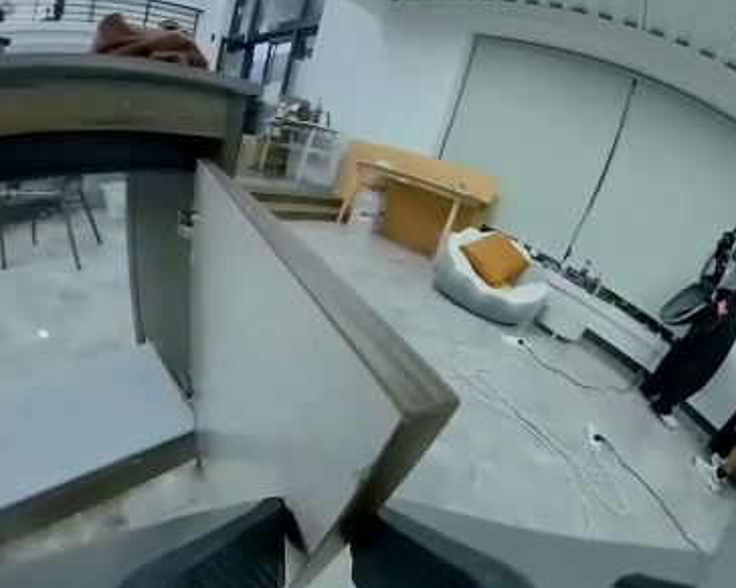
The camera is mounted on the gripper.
depth reading for point [369, 184] ... 3.38 m
foreground pick, point [164, 439] vs point [397, 122] ... point [164, 439]
farther from viewpoint point [284, 194] vs point [528, 496] ... point [284, 194]
viewer distance to point [336, 570] ... 0.48 m
point [369, 184] to point [284, 194] straight line ... 0.93 m
depth reading for point [389, 100] ... 3.67 m
range point [164, 439] to point [397, 122] ... 4.10 m
